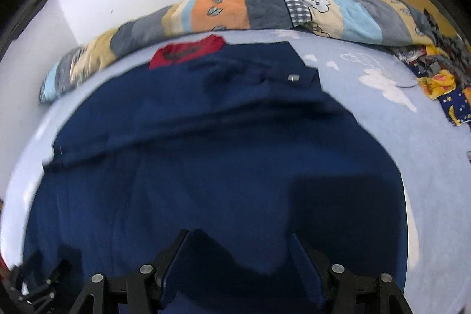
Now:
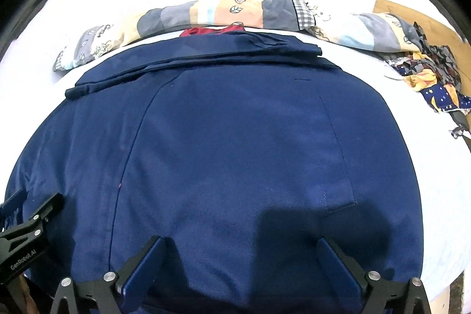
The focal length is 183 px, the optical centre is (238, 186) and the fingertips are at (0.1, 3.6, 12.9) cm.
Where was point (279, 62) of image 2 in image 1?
[264, 123]
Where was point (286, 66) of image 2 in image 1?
[273, 129]
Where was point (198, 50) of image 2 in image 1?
[163, 109]
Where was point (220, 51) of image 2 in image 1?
[186, 112]
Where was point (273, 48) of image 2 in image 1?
[253, 100]
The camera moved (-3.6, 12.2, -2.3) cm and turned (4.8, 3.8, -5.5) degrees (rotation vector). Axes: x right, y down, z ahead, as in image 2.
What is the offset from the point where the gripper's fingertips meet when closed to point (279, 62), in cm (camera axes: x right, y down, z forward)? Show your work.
Match in image 1: (264, 123)
Lens distortion: too large to triangulate
Depth by eye ≈ 20.3 cm
Right of the camera ≈ 5.7 cm
Down from the camera ≈ -17.0 cm
Offset = (right, down, depth) − fingertips = (5.7, -17.0, 20.3) − (0.1, 3.6, 12.9) = (5.6, -20.6, 7.4) cm
Between the fingers? no
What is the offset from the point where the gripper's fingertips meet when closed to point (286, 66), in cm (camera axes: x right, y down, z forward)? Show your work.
Match in image 1: (273, 129)
Lens distortion: too large to triangulate
Depth by eye ≈ 20.4 cm
Right of the camera ≈ 6.5 cm
Down from the camera ≈ -16.3 cm
Offset = (right, down, depth) − fingertips = (6.5, -16.3, 20.4) − (0.1, 3.6, 12.9) = (6.4, -19.9, 7.5) cm
Between the fingers? no
